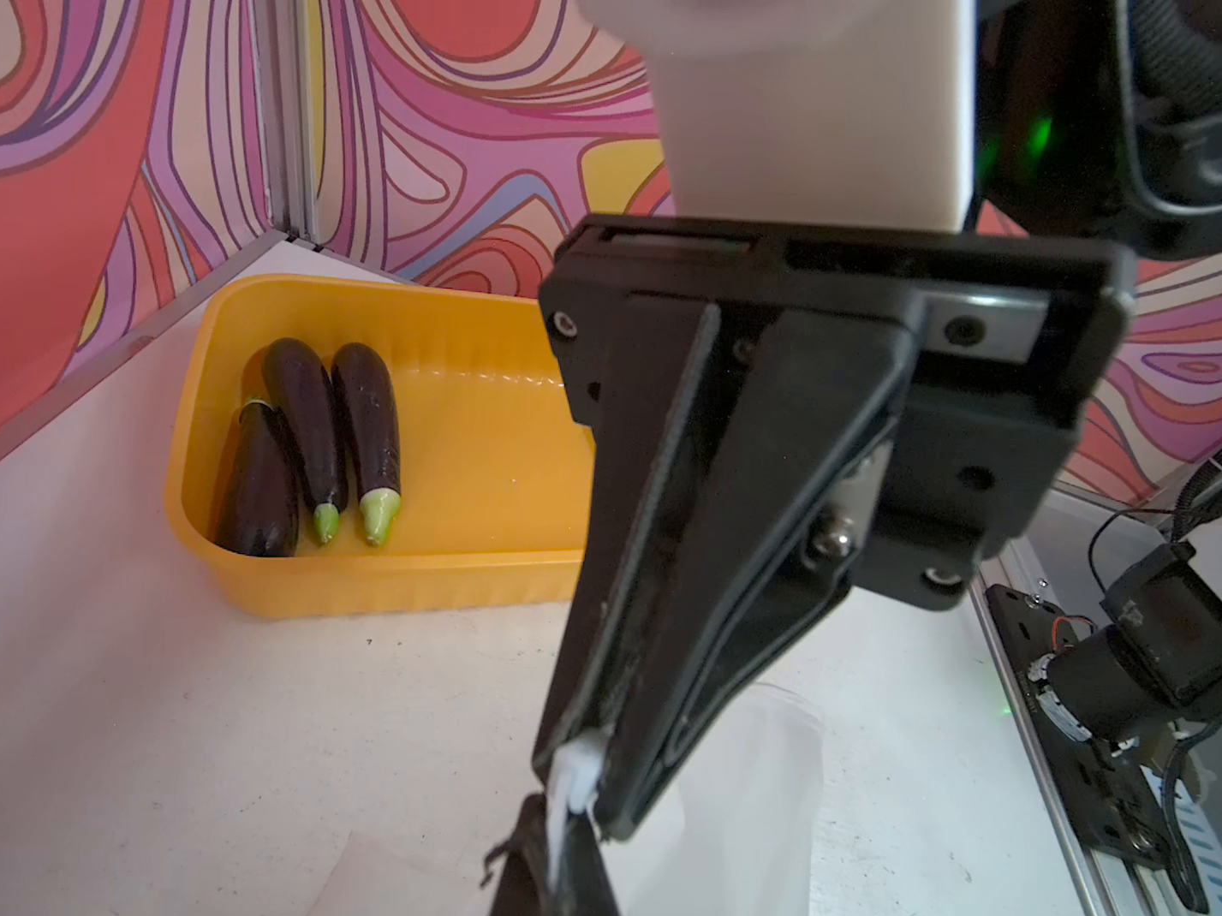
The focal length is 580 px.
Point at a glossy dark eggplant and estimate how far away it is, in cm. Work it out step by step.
Position in the image: (261, 497)
Opposite edges: (231, 473), (297, 486)
Apparent size = √((297 - 231)² + (486 - 473)²) = 67 px
True size ≈ 3.9 cm
Distance = focal length · true size / apparent size = 580 · 3.9 / 67 = 33.8 cm
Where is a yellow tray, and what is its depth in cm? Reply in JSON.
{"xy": [495, 447], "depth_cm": 45.6}
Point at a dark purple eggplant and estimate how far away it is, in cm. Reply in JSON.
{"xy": [364, 390], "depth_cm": 40.5}
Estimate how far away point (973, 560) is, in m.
0.111
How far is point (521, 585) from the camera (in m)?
0.349
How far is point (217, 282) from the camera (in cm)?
52.8
